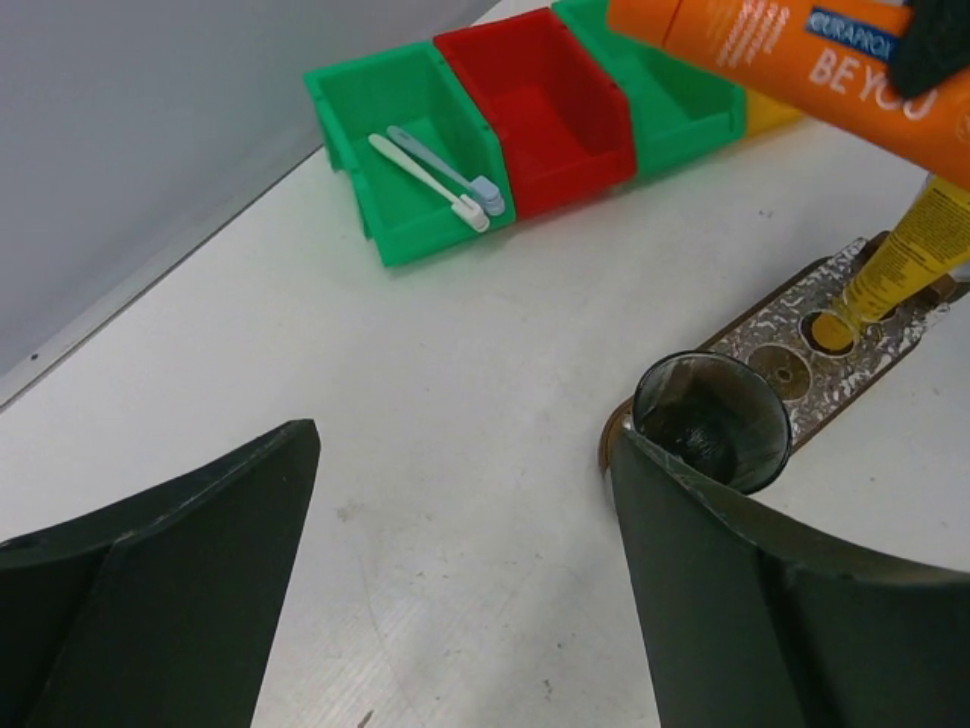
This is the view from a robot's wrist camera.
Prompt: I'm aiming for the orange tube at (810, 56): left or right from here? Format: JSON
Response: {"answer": "right"}

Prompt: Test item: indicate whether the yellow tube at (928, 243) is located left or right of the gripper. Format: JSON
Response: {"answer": "right"}

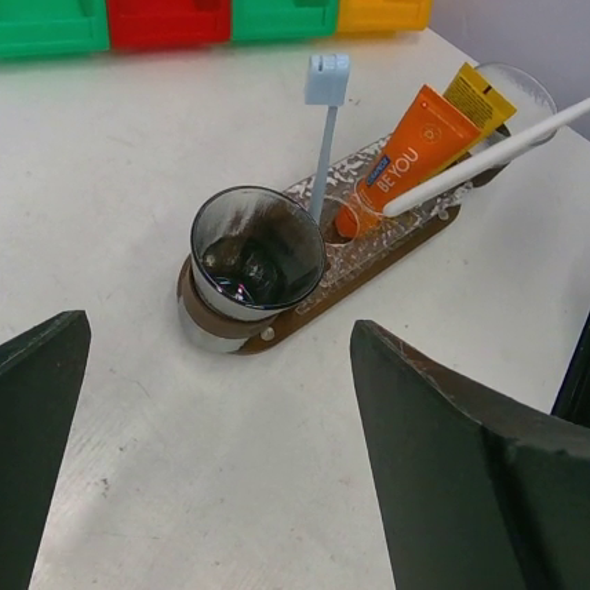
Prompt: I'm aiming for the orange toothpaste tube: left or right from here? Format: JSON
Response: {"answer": "right"}

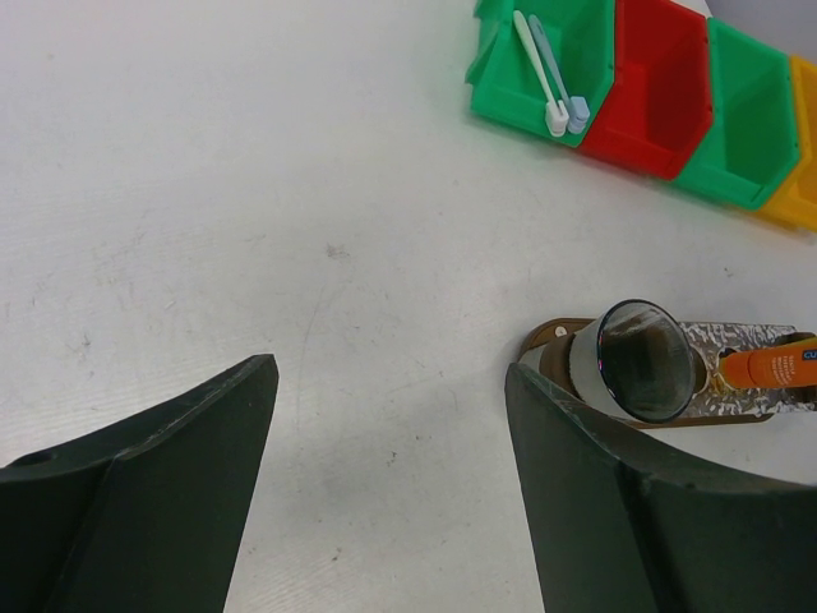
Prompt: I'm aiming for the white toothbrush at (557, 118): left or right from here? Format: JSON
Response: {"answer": "right"}

